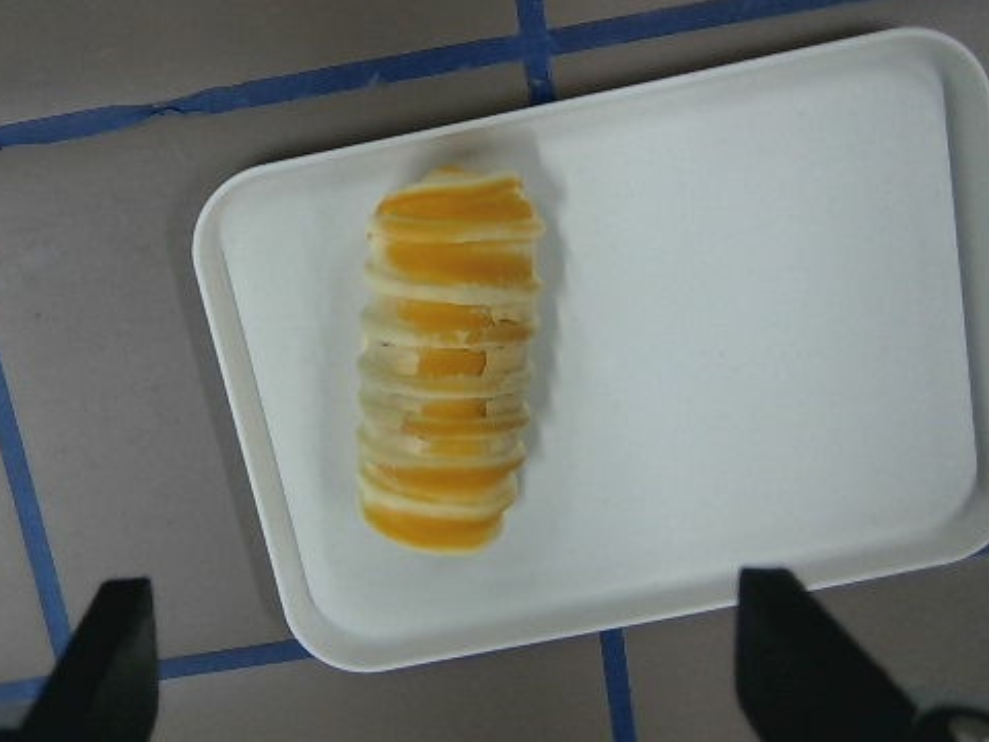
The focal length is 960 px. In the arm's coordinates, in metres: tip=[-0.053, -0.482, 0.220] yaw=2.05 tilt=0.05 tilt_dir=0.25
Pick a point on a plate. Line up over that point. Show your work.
Plate: at (773, 372)
Going straight down, the gripper lands at: (412, 333)
Error right in the image ≈ 0.149 m
Error up in the image ≈ -0.030 m
Image right, in the arm's axes = (cos(yaw), sin(yaw)) = (cos(2.05), sin(2.05)) = (-0.461, 0.887)
Image up, in the arm's axes = (-sin(yaw), cos(yaw)) = (-0.887, -0.461)
Move = error right · image right + error up · image up = 0.149 · (-0.461, 0.887) + (-0.030) · (-0.887, -0.461) = (-0.042, 0.146) m
Goal = tip + move = (-0.053, -0.482) + (-0.042, 0.146) = (-0.095, -0.336) m
Distance to move = √((-0.042)² + 0.146²) = 0.152 m
Lined up before the move (within 0.02 m)? 0.152 ≥ 0.02, so no
